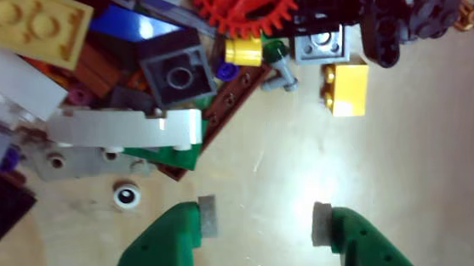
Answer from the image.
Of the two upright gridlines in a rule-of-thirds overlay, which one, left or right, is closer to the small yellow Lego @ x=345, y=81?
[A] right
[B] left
[A]
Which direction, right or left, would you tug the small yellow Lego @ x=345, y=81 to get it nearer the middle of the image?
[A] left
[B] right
[A]
